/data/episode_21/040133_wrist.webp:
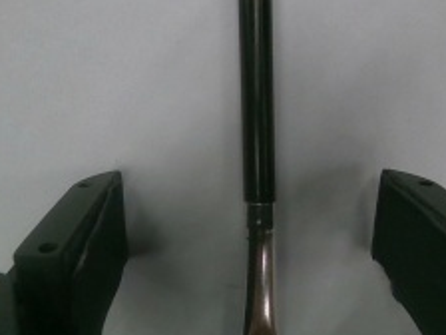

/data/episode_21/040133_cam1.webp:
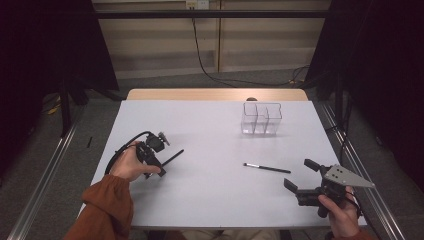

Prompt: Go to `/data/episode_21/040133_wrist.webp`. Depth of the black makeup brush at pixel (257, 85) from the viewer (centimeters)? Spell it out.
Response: Ten centimetres

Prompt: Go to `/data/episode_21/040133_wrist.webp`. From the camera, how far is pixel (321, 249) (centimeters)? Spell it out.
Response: Eleven centimetres

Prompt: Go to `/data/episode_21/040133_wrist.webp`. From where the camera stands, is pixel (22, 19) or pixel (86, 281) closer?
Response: Pixel (86, 281)

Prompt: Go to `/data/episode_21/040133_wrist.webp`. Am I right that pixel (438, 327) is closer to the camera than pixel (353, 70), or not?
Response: Yes

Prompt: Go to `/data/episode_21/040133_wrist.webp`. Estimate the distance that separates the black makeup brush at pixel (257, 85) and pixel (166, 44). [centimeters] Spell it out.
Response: Two centimetres

